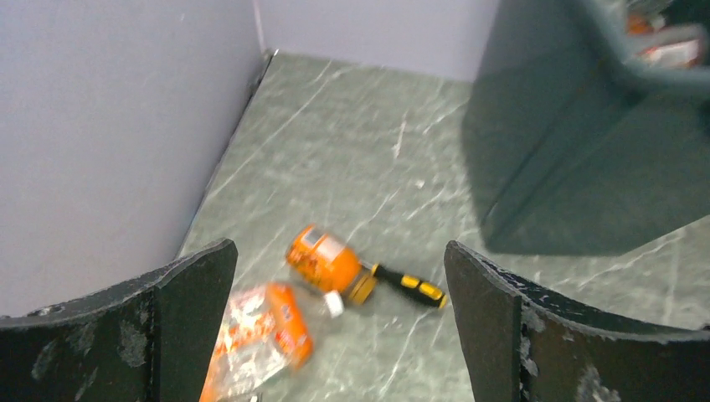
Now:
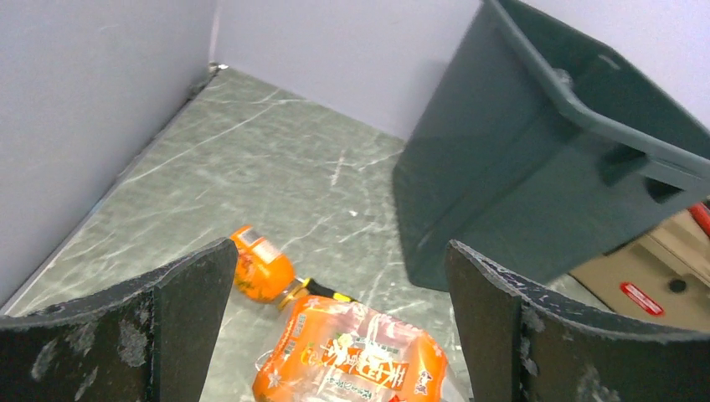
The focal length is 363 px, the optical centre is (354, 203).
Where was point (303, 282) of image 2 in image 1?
[371, 269]
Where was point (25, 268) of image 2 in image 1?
hidden
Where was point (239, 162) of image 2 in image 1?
[301, 154]
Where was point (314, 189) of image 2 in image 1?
[377, 166]
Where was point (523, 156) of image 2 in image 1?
[581, 124]
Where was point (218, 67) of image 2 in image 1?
[271, 53]
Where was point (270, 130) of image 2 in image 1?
[327, 110]
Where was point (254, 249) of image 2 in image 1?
[318, 249]
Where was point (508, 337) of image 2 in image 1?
on the gripper
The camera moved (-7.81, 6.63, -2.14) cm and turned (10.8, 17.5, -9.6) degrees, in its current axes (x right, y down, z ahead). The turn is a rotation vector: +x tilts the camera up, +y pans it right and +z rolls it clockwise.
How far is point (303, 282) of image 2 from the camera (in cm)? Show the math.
In image 1: (371, 269)
Lens distortion: small
Corrected for the turn = (371, 269) rotated by (-10.8, -17.5, 9.6) degrees = (237, 340)
Parallax in x = 237 - 303 = -66 px
Pixels from centre = 237 - 354 = -117 px
Depth = (focal length * move right - pixels from centre * move ahead) / parallax = (363 * (-7.81) - (-117) * (-2.14)) / (-66) = (-2835.03 - 250.38) / (-66) = -3085.41 / (-66) = 46.7 cm
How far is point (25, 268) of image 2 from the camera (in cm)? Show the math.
In image 1: hidden, so can't triangulate
Depth: about 38.0 cm
